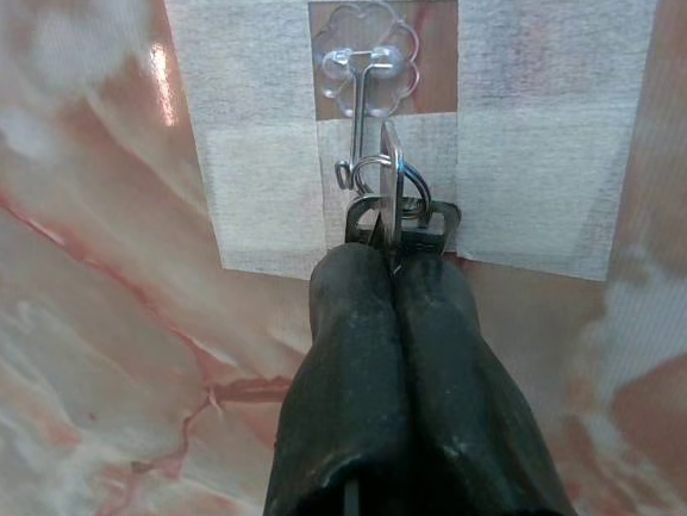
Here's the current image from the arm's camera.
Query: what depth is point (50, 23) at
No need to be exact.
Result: Roughly 12 centimetres.
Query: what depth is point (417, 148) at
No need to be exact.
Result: Roughly 11 centimetres.
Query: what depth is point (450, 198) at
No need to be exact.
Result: Roughly 11 centimetres.
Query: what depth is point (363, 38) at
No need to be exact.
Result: Roughly 10 centimetres.
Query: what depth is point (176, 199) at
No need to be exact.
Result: Roughly 14 centimetres.
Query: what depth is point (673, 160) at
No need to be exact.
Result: Roughly 10 centimetres.
